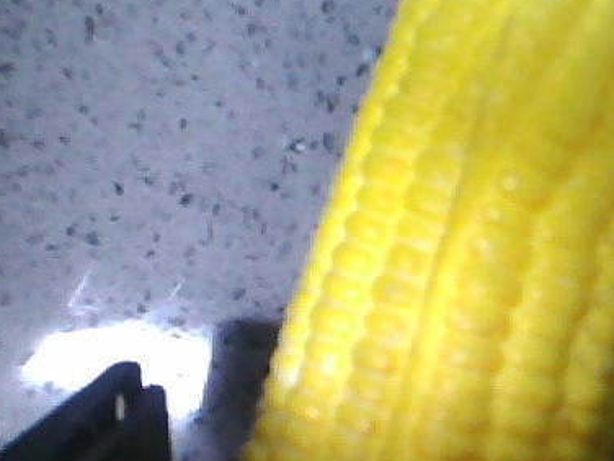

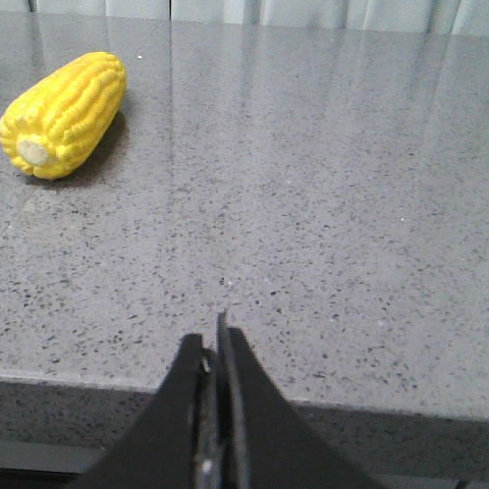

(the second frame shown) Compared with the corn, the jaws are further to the right in the image.
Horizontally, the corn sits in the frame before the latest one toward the right.
